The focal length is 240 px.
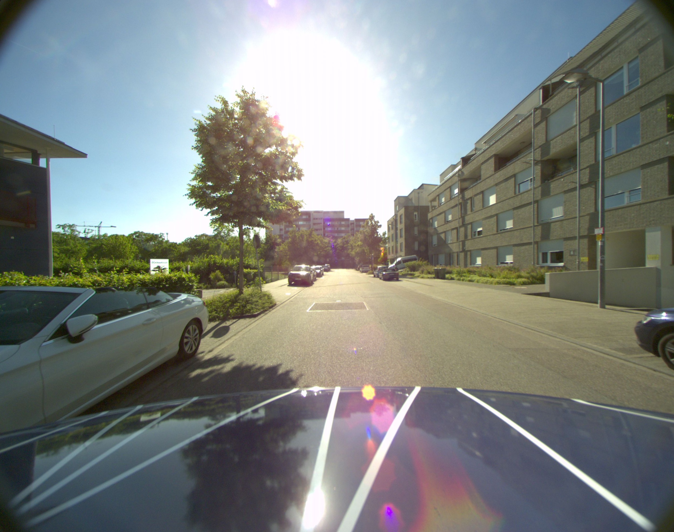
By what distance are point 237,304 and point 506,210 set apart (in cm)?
2333

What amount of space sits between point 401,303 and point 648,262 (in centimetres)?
1226

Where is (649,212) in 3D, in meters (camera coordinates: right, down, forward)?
(14.83, -2.67, 11.27)

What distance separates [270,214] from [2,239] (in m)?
12.0

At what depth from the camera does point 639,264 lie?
46.4 feet

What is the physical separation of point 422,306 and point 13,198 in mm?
17709

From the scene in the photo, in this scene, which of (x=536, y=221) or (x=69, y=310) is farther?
(x=536, y=221)

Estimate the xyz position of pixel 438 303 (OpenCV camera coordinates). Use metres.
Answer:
(4.62, 1.59, 10.92)

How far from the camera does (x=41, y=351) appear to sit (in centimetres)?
205

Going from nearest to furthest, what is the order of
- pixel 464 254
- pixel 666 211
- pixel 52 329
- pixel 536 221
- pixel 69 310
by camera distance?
pixel 52 329, pixel 69 310, pixel 666 211, pixel 536 221, pixel 464 254

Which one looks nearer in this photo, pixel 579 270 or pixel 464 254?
pixel 579 270

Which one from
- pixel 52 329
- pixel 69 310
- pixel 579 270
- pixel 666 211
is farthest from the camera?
pixel 579 270

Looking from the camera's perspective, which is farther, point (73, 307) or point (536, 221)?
point (536, 221)

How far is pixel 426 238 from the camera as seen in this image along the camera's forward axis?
46.1 metres

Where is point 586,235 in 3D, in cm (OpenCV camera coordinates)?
(1484, -195, 1417)

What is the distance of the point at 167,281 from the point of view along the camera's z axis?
895 centimetres

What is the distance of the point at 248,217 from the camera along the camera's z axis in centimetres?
732

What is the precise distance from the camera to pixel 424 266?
29.0m

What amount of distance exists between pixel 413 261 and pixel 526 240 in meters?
22.1

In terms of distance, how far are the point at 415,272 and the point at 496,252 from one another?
1301 centimetres

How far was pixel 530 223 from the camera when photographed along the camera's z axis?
720 inches

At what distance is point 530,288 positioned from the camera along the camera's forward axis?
14.1 metres

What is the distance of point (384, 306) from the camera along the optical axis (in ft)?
32.5
